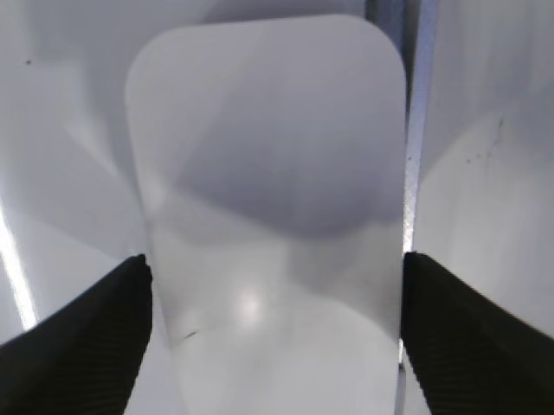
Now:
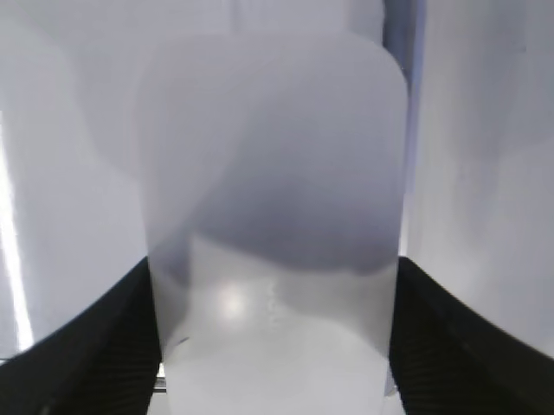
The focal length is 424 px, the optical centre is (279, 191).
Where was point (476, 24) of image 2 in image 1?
out of view
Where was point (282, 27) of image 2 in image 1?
out of view
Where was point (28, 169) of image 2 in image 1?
out of view
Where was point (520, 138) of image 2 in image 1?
out of view
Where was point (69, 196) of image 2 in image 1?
out of view
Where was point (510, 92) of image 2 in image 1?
out of view
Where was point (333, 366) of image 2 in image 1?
out of view
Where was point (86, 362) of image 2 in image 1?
on the gripper
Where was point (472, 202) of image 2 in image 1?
[521, 173]
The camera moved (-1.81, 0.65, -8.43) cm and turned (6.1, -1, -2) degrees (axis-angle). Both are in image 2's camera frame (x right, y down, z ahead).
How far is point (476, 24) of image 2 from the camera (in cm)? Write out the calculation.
Same point in image 1: out of view, so can't triangulate
Estimated depth: about 20.3 cm
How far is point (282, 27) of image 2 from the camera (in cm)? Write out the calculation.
Same point in image 1: out of view, so can't triangulate
Estimated depth: about 20.0 cm
